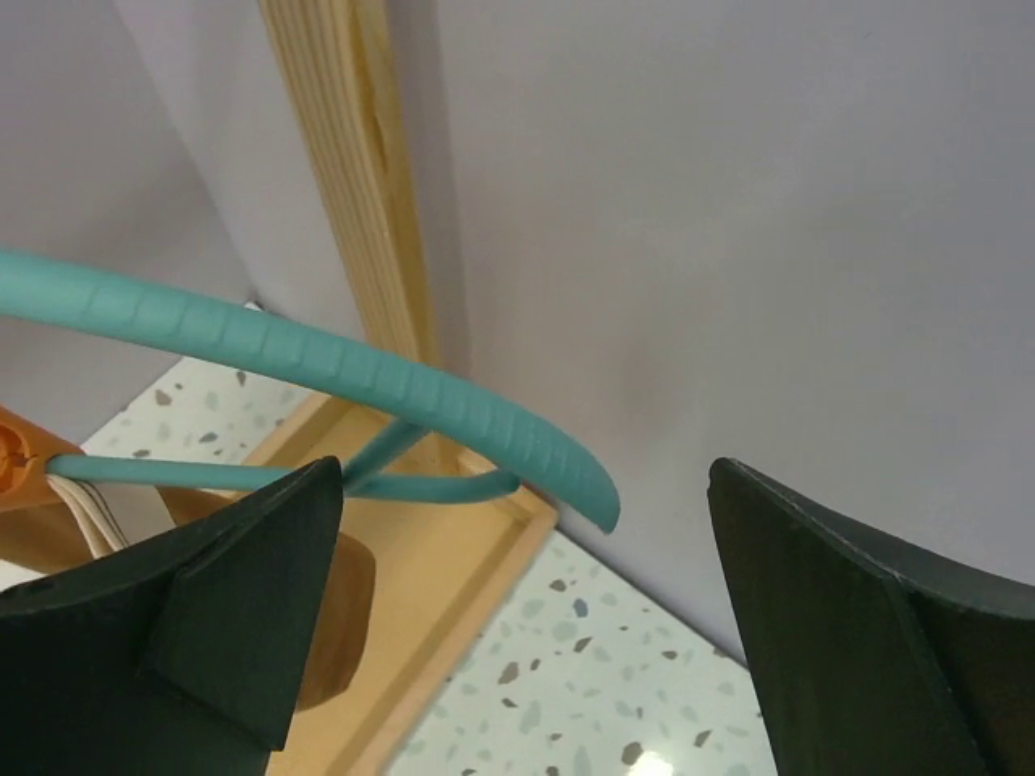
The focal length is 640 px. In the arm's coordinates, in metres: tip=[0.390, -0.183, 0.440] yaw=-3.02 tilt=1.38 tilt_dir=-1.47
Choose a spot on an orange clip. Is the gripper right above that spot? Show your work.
Orange clip: at (26, 445)
Going straight down, the gripper lands at: (524, 474)
Offset right in the image ~ -0.125 m
Offset up in the image ~ 0.009 m
Image right, in the arm's axes = (cos(yaw), sin(yaw)) = (cos(-3.02), sin(-3.02)) = (-0.993, -0.121)
Image up, in the arm's axes = (-sin(yaw), cos(yaw)) = (0.121, -0.993)
Move = offset right * image right + offset up * image up = -0.125 * (-0.993, -0.121) + 0.009 * (0.121, -0.993) = (0.125, 0.006) m
Target = tip + move = (0.390, -0.183) + (0.125, 0.006) = (0.515, -0.177) m
Distance to move = sqrt(0.125**2 + 0.006**2) = 0.125 m
Lined up (within 0.02 m)? 0.125 >= 0.02, so no
